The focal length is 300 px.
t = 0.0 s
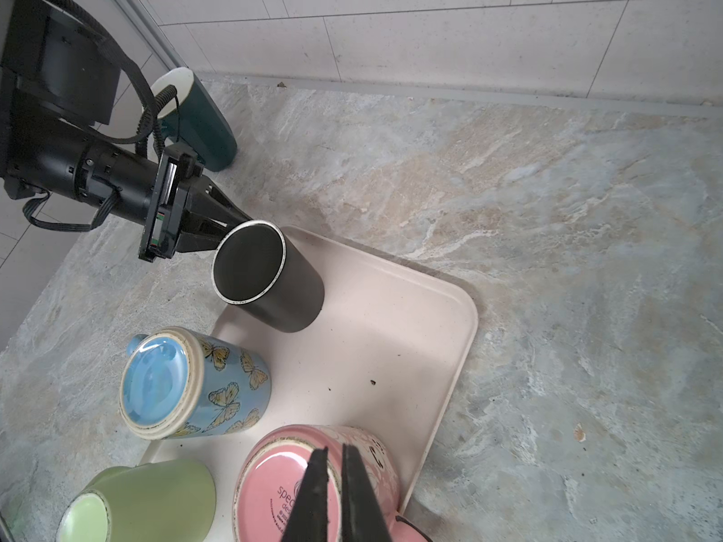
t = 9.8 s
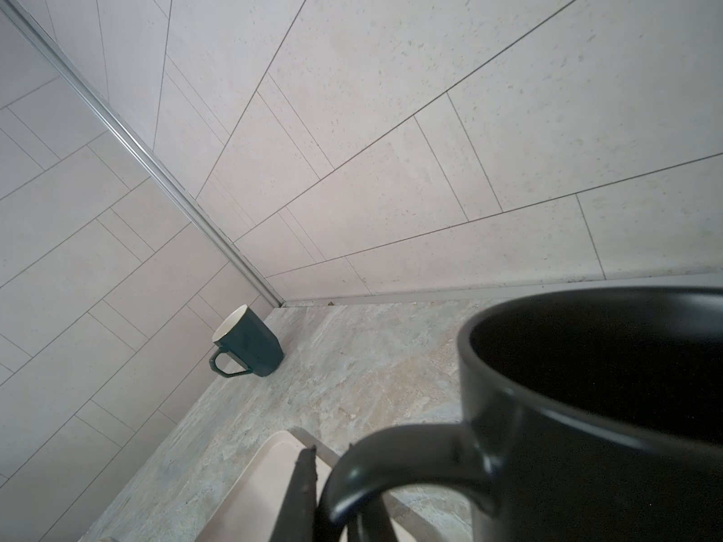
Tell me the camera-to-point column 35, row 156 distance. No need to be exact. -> It's roughly 0.60 m from the lens.
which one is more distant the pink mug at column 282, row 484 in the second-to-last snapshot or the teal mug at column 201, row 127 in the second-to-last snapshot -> The teal mug is more distant.
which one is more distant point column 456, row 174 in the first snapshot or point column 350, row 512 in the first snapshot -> Probably point column 456, row 174 in the first snapshot.
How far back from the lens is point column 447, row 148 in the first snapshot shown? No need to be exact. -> 0.39 m or so.
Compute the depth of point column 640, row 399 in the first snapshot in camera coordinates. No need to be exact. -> That's 0.25 m.
